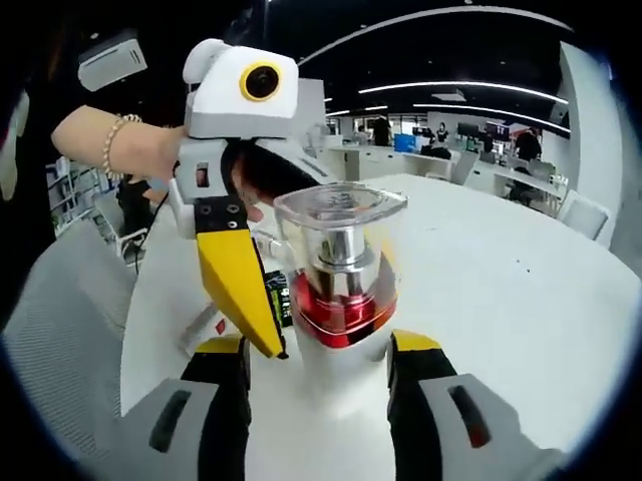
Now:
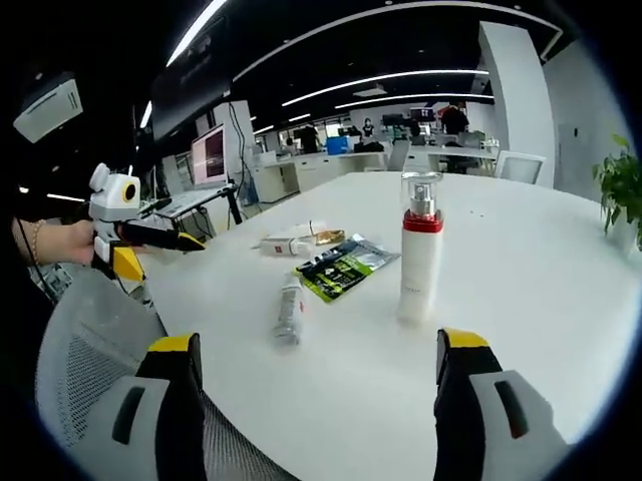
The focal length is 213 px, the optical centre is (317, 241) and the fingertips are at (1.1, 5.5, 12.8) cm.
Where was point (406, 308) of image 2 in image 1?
[324, 380]
